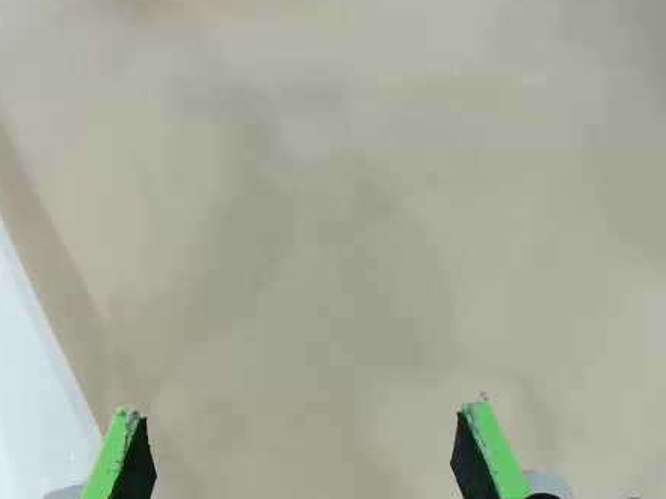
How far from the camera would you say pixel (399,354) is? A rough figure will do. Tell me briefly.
Approximately 238 mm.
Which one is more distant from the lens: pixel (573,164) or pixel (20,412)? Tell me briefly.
pixel (573,164)
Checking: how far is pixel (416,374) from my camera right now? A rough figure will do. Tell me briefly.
236 mm or so.
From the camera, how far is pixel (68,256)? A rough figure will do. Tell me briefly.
Roughly 254 mm.
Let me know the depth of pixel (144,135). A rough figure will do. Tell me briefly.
It's about 263 mm away.
